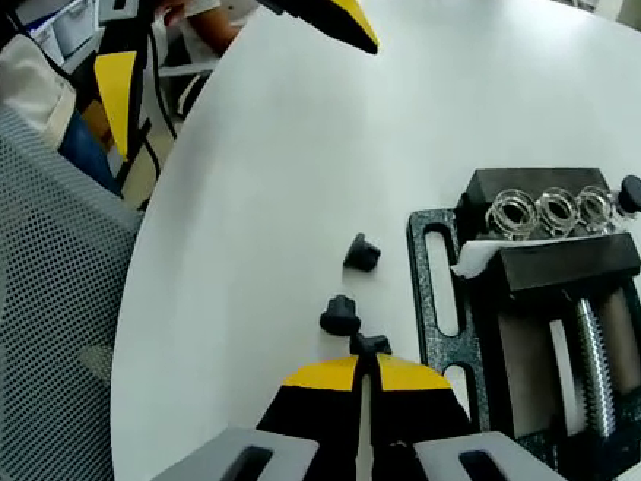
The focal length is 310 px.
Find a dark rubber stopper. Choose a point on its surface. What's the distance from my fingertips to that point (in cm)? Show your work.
Where the fingertips would meet: at (369, 351), depth ~ 12.5 cm
Dark rubber stopper: at (339, 320), depth ~ 13.0 cm
Forward = object depth - fingertip depth = 13.0 - 12.5 = 0.5 cm
Right of the fingertips ~ -1.3 cm
Down from the fingertips ~ -1.3 cm
Total distance = sqrt(forward**2 + right**2 + down**2) = sqrt(0.5**2 + (-1.3)**2 + (-1.3)**2) = 1.9 cm
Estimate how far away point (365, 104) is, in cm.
23.1
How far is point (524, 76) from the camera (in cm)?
25.4
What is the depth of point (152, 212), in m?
0.18
